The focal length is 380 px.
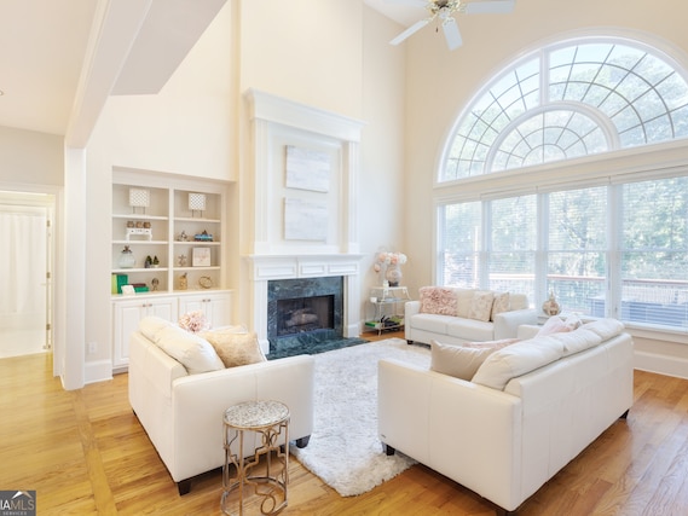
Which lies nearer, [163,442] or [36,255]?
[163,442]

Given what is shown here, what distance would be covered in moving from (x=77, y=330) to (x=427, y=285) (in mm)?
5203

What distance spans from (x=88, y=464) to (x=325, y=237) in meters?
3.99

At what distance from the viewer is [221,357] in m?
2.46

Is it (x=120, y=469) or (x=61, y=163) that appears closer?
(x=120, y=469)

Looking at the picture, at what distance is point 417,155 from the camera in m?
7.02

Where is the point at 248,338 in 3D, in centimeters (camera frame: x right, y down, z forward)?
(-64, 55, 254)

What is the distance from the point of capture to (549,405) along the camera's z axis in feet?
6.59

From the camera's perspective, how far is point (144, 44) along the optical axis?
6.08 ft

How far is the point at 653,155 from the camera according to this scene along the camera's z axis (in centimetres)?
435

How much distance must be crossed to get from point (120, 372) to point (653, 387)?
18.8ft

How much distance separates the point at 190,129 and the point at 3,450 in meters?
3.57

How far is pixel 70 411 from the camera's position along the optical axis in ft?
10.7

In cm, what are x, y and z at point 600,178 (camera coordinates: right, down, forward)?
(326, -101, 476)

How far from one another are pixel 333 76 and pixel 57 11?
4.51 metres

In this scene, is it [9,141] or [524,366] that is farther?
[9,141]

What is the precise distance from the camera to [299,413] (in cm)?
253

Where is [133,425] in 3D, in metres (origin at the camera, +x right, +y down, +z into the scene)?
(-1.66, 1.33, 2.99)

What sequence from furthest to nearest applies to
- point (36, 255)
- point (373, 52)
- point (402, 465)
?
point (373, 52) > point (36, 255) > point (402, 465)

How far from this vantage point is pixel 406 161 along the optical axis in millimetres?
7208

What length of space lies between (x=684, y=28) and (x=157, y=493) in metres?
6.50

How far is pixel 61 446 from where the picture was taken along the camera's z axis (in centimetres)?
267

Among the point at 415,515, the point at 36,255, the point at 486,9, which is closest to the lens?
the point at 415,515
